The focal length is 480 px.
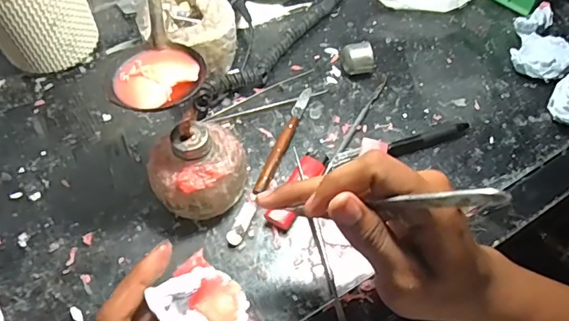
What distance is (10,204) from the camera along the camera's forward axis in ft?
1.410

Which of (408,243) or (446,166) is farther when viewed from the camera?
(446,166)

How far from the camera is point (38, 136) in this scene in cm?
46.9

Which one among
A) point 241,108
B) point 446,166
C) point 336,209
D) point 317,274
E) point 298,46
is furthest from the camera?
point 298,46

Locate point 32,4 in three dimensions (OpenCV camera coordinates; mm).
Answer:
(-216, -137, 444)

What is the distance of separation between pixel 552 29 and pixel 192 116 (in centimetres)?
40.8

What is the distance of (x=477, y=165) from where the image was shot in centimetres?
42.6

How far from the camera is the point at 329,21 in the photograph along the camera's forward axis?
54.7cm

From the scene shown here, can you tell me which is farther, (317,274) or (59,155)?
(59,155)

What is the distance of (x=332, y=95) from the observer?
1.583 feet

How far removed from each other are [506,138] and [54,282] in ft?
1.317

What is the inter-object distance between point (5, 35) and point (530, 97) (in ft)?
1.649

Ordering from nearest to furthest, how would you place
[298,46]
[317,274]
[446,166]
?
[317,274], [446,166], [298,46]

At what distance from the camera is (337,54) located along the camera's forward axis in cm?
51.0

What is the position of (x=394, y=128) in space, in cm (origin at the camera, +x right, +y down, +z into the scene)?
(10.7, -3.0, 45.6)

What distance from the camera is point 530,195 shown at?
407mm

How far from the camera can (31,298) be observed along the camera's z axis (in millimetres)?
383

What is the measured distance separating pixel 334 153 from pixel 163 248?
0.620ft

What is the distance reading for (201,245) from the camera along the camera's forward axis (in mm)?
399

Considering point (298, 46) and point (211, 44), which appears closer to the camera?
point (211, 44)

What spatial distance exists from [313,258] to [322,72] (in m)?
0.205

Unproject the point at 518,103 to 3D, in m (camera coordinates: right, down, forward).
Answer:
(0.237, -0.057, 0.462)

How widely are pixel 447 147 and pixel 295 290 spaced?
19.3cm
